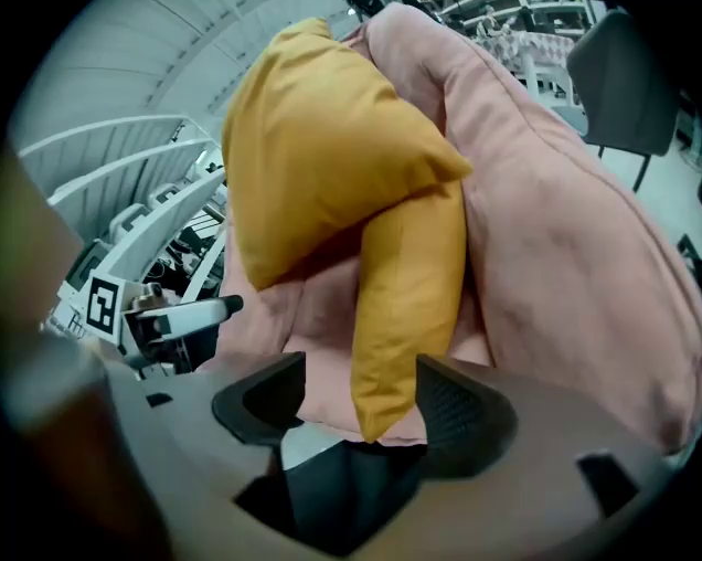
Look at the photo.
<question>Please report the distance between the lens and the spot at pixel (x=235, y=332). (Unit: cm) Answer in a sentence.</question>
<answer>Measured from the camera, the spot at pixel (x=235, y=332) is 27.7 cm away.</answer>
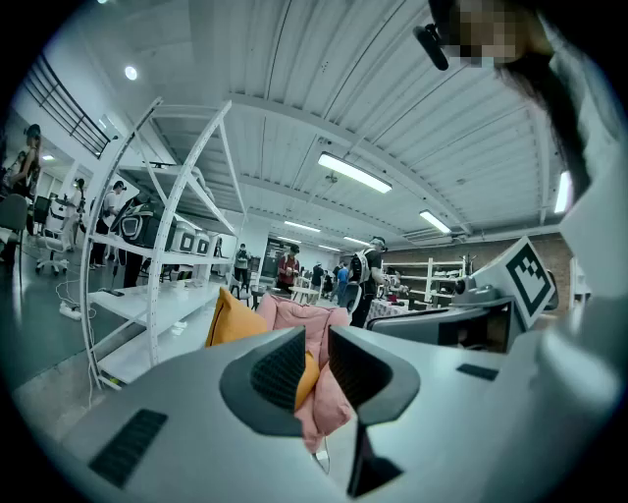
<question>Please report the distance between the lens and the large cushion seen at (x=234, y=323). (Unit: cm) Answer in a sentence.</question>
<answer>Measured from the camera, the large cushion seen at (x=234, y=323) is 53.3 cm away.</answer>
